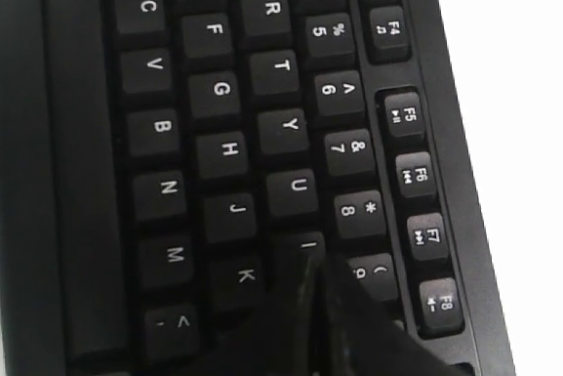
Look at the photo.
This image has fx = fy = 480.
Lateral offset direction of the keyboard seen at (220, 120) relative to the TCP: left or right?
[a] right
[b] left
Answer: [b]
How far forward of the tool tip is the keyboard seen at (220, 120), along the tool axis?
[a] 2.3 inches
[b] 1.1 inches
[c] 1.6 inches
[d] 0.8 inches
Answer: [c]
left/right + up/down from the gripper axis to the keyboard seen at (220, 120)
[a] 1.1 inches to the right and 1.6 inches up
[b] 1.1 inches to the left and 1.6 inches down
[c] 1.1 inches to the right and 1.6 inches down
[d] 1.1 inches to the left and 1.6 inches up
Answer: [d]
